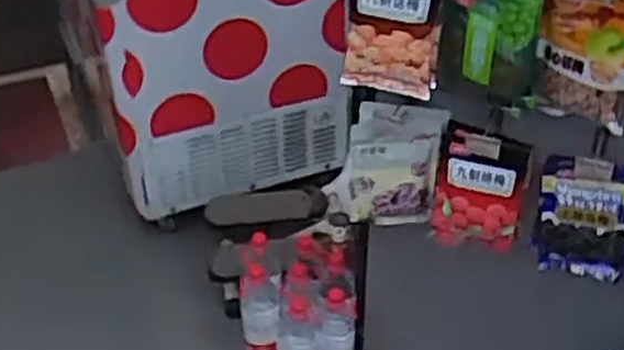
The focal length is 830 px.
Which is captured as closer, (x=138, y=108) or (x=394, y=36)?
(x=394, y=36)

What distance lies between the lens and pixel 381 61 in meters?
1.41

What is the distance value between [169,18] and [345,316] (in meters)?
0.89

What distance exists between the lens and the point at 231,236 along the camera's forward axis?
7.792 ft

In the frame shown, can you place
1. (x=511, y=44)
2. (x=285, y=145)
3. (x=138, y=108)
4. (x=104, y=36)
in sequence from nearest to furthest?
(x=511, y=44)
(x=104, y=36)
(x=138, y=108)
(x=285, y=145)

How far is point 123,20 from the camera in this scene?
1.85 meters

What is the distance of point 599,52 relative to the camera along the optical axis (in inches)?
50.87

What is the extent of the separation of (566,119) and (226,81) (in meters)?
1.12

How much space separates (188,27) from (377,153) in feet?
2.88

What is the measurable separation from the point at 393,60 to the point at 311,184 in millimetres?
1267

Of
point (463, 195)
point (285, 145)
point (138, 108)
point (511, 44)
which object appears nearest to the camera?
point (511, 44)

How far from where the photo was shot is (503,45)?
1332 millimetres

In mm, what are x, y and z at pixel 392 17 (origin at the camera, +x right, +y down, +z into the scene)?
(136, -266, 1394)

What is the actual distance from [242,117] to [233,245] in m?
0.36

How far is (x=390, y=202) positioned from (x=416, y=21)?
39.9 cm

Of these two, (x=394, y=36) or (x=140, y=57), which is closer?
(x=394, y=36)

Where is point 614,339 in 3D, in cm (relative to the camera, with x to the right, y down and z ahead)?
(72.8, 39.7, 198.3)

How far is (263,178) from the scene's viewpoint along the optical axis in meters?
2.55

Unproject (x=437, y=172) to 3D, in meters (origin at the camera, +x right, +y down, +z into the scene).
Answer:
(0.244, -0.004, 1.609)

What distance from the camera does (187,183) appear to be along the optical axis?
240.7cm

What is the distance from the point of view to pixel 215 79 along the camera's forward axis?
2270 millimetres

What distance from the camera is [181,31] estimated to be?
2238 mm
